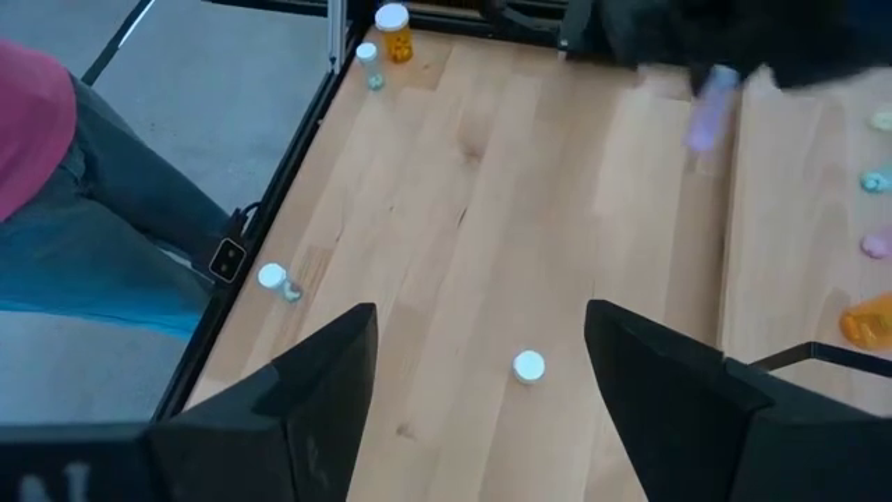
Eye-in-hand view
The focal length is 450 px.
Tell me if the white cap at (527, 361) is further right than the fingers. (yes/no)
Yes.
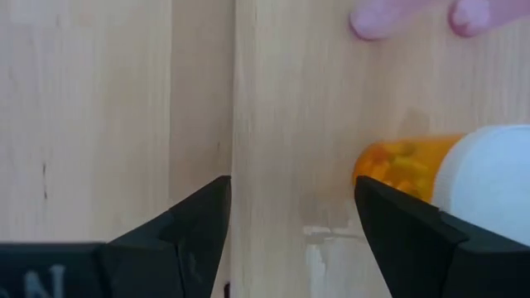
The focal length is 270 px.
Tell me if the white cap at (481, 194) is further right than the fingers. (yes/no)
Yes.
